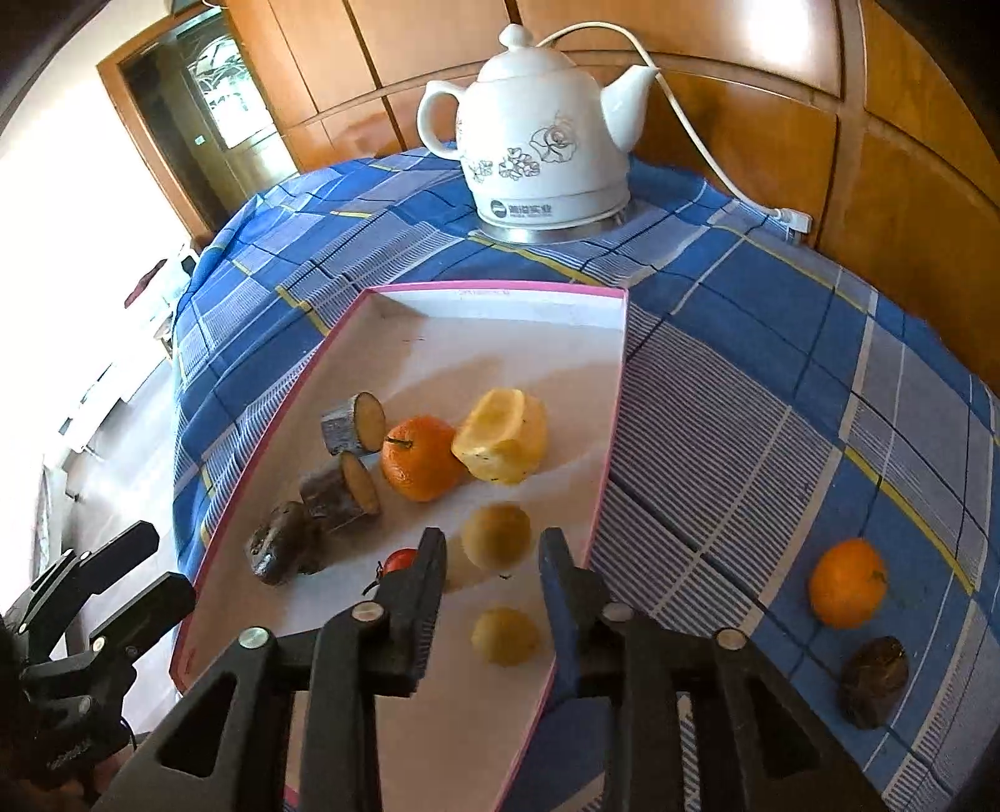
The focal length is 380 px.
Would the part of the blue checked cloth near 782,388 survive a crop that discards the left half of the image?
yes
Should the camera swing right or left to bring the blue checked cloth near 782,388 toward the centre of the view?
right
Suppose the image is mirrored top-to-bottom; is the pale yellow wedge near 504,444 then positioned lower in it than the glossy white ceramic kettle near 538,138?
no
